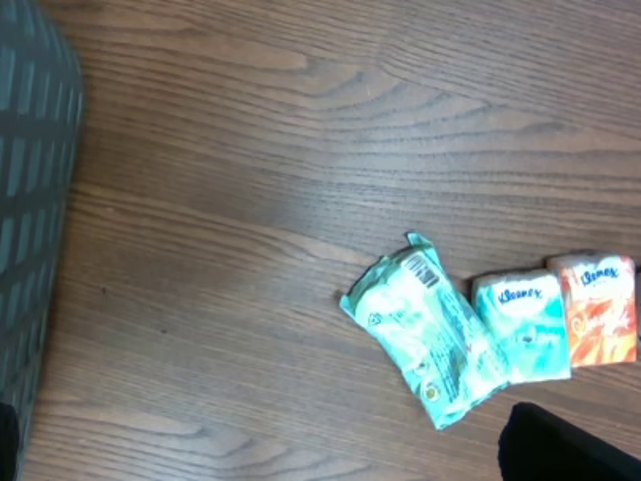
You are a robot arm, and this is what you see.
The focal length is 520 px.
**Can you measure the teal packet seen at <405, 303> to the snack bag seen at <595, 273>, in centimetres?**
13.1 centimetres

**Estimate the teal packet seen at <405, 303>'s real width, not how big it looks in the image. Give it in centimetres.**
6.5 centimetres

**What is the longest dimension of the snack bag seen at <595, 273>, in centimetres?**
7.6 centimetres

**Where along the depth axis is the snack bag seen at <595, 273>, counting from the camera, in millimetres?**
350 millimetres

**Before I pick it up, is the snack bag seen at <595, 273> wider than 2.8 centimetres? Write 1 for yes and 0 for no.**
1

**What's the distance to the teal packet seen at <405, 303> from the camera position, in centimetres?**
35.7 centimetres

